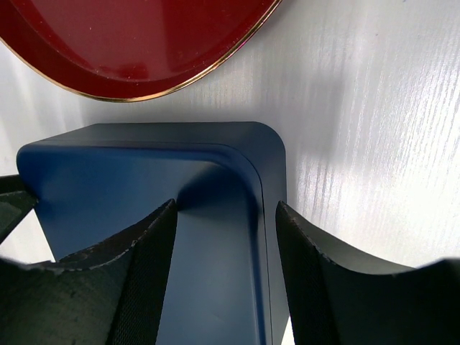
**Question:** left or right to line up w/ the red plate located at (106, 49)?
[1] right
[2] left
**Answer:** [2] left

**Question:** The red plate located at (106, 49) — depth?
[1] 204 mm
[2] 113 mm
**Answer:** [1] 204 mm

